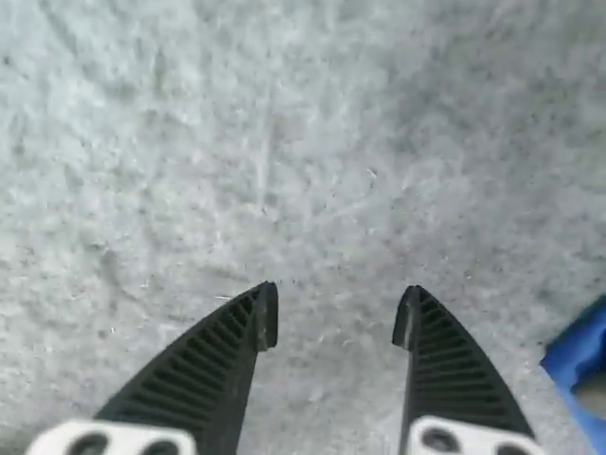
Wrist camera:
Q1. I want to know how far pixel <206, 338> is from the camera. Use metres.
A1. From where the picture was taken, pixel <206, 338> is about 0.105 metres away.

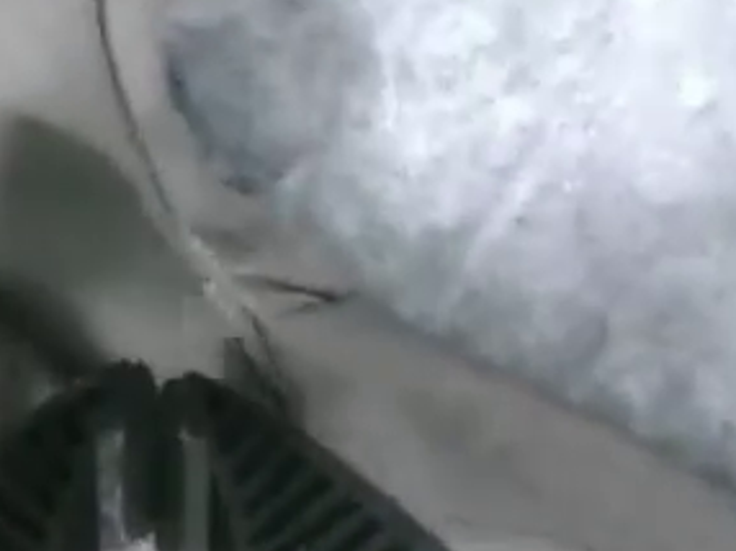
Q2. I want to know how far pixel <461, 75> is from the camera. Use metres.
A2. From where the picture was taken, pixel <461, 75> is about 0.129 metres away.

